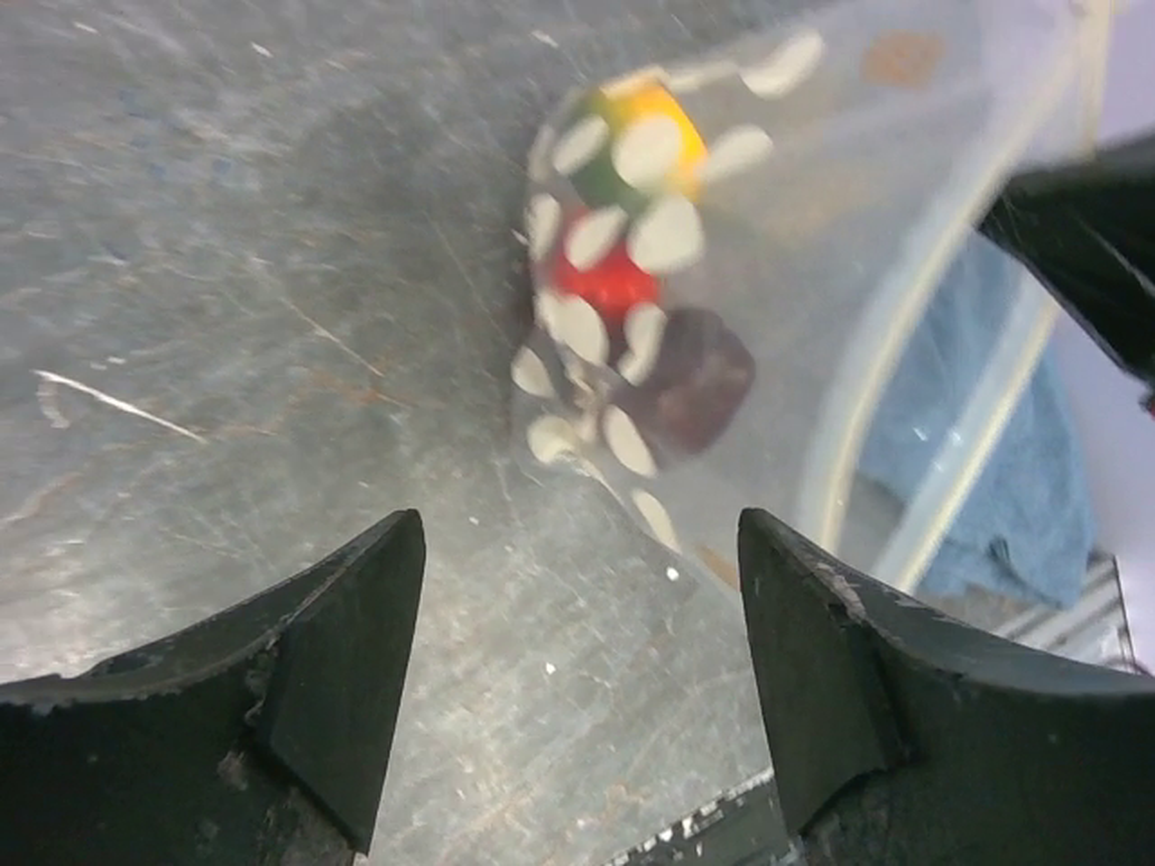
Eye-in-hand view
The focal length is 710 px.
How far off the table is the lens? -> 0.371 m
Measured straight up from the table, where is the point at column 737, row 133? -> 0.174 m
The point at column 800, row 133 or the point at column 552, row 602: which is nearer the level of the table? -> The point at column 552, row 602
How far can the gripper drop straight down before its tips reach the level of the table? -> 0.238 m
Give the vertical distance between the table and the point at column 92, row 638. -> 0.000 m
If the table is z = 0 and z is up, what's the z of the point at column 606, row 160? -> 0.117 m
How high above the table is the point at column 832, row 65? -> 0.202 m
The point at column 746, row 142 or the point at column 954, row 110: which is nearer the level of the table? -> The point at column 746, row 142
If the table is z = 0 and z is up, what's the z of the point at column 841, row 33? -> 0.202 m
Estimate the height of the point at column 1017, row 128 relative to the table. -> 0.270 m
